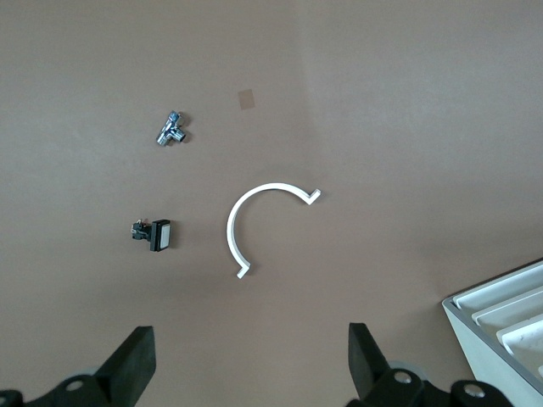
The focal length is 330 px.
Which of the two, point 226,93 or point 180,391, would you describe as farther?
point 180,391

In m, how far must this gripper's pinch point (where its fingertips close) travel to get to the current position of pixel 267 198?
0.40

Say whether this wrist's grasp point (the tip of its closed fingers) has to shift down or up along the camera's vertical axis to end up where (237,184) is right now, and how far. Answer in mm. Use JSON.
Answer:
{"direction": "up", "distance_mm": 100}

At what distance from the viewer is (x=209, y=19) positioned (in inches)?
20.42

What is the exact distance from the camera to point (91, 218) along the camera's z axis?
0.57m

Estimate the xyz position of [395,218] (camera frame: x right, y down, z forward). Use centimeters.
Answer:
(20.3, 1.9, 54.8)

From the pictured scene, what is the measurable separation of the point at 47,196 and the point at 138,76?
0.27 metres

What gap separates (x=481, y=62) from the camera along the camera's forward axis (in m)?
0.51

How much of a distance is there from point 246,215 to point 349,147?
0.672ft

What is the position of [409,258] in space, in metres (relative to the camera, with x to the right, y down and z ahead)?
(0.229, 0.086, 0.555)

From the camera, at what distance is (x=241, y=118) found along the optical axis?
0.54 meters

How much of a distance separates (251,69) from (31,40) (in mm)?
365

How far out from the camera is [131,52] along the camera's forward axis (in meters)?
0.53

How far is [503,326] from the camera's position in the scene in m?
0.47

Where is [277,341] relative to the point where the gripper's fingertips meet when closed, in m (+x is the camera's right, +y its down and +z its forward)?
(0.015, 0.178, 0.423)

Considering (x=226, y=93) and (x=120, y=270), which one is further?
(x=120, y=270)

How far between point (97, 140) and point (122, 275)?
23.9cm

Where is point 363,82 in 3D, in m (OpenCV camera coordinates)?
(0.142, -0.198, 0.521)

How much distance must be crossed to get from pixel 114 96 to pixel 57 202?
0.21 metres

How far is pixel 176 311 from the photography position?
0.59 metres

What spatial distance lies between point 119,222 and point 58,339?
0.847 feet

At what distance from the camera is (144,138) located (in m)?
0.55

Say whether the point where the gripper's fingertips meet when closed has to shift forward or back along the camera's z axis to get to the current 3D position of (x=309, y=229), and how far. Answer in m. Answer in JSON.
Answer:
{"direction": "forward", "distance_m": 0.393}

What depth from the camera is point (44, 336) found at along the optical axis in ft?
1.99

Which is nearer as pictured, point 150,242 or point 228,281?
point 150,242
